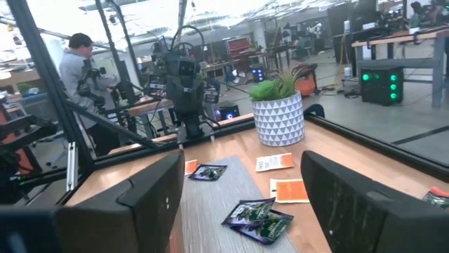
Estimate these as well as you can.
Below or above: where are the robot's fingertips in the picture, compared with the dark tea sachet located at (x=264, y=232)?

Above

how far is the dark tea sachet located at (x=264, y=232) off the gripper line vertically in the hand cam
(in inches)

Down 7.9 in

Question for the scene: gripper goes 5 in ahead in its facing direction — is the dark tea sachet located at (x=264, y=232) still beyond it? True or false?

True

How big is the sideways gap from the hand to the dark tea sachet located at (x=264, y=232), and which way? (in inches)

Right 1.8 in

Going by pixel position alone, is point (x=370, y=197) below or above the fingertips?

Below

